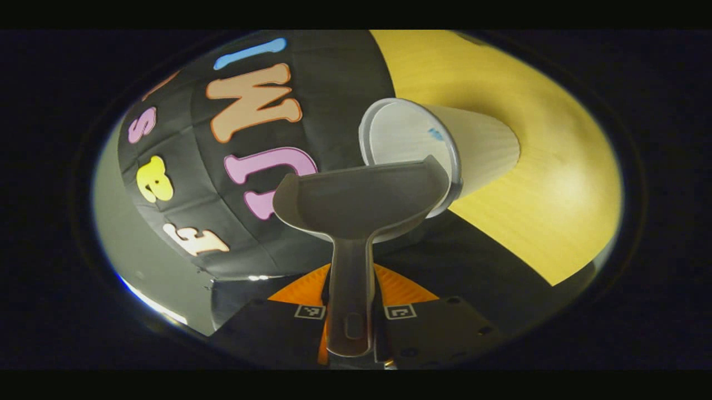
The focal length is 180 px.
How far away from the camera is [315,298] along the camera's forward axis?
8.8cm

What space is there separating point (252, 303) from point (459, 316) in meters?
0.099

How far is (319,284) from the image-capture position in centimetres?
10.3

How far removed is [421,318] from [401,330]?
12 millimetres

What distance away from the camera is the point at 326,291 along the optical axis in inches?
3.77

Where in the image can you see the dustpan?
(362, 196)

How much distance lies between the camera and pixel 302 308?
0.224ft

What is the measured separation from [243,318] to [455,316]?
0.095 m

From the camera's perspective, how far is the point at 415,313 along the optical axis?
62 mm

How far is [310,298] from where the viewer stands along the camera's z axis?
8.8 centimetres

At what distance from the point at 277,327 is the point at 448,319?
7.3 centimetres

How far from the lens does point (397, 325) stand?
2.19 inches

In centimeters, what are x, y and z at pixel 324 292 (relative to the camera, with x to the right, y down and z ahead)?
(-1.9, 6.2, 9.5)

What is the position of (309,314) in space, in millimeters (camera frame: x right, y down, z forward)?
(-21, 57, 64)

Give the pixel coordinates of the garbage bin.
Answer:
(439, 148)

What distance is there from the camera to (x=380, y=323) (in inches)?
2.35
